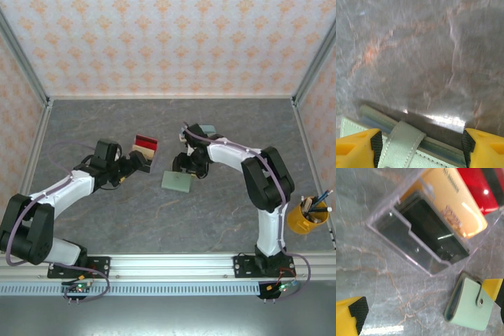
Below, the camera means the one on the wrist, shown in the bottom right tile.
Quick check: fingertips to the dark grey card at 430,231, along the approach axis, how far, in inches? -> 2.4
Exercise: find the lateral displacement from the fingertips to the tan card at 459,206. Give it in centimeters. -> 2.5 right
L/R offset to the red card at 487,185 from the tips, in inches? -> 2.2 right
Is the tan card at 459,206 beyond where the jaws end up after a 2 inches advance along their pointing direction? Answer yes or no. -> yes
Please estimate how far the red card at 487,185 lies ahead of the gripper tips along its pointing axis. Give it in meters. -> 0.096
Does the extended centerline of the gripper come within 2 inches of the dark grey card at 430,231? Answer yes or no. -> yes
